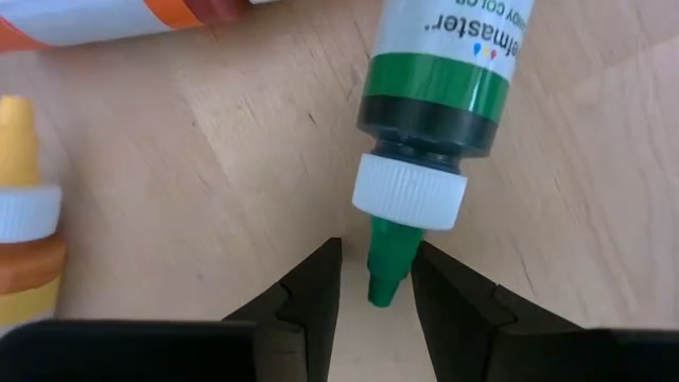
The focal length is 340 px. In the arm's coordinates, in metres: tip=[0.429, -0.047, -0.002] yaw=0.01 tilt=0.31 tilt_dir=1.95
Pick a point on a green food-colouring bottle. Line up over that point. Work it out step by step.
Green food-colouring bottle: at (440, 64)
Spot straight below the gripper: (374, 254)
Offset right in the image ≈ 0.015 m
Offset up in the image ≈ 0.050 m
Image right, in the arm's axes = (cos(yaw), sin(yaw)) = (cos(0.01), sin(0.01)) = (1.000, 0.010)
Image up, in the arm's axes = (-sin(yaw), cos(yaw)) = (-0.010, 1.000)
Move = offset right · image right + offset up · image up = 0.015 · (1.000, 0.010) + 0.050 · (-0.010, 1.000) = (0.014, 0.050) m
New position = tip + move = (0.429, -0.047) + (0.014, 0.050) = (0.443, 0.003) m
Distance to move = √(0.014² + 0.050²) = 0.052 m
Lined up to begin with (within 0.02 m)? 0.052 ≥ 0.02, so no
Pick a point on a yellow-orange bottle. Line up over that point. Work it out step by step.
Yellow-orange bottle: at (21, 212)
Spot straight below the gripper: (374, 254)
Offset right in the image ≈ -0.099 m
Offset up in the image ≈ 0.015 m
Image right, in the arm's axes = (cos(yaw), sin(yaw)) = (cos(0.01), sin(0.01)) = (1.000, 0.010)
Image up, in the arm's axes = (-sin(yaw), cos(yaw)) = (-0.010, 1.000)
Move = offset right · image right + offset up · image up = -0.099 · (1.000, 0.010) + 0.015 · (-0.010, 1.000) = (-0.099, 0.014) m
New position = tip + move = (0.429, -0.047) + (-0.099, 0.014) = (0.330, -0.033) m
Distance to move = √((-0.099)² + 0.014²) = 0.100 m
Lined up to begin with (within 0.02 m)? 0.100 ≥ 0.02, so no
